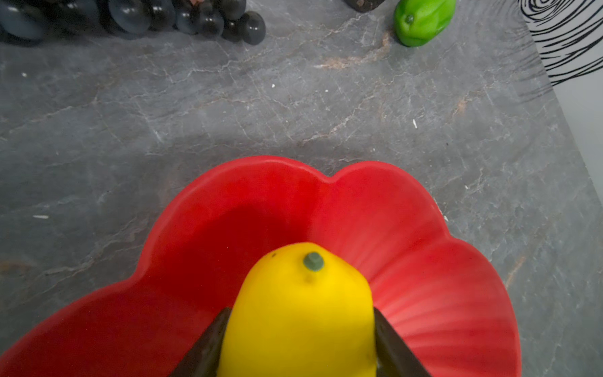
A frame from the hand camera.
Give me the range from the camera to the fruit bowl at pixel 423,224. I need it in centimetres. About 14.1 cm from the camera.
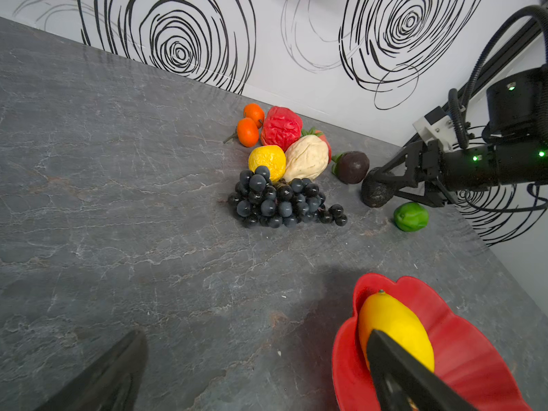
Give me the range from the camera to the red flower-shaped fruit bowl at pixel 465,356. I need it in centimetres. About 28.3 cm from the camera.
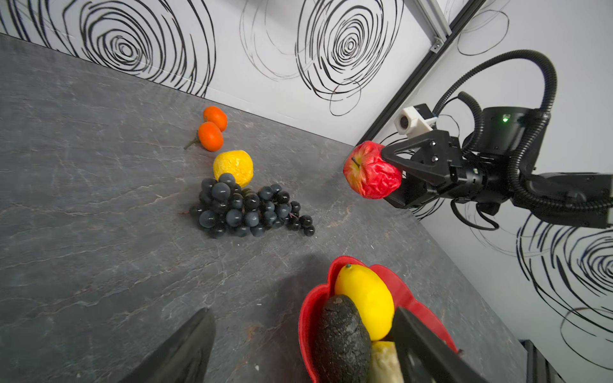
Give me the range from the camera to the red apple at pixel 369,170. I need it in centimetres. About 27.2 cm from the camera.
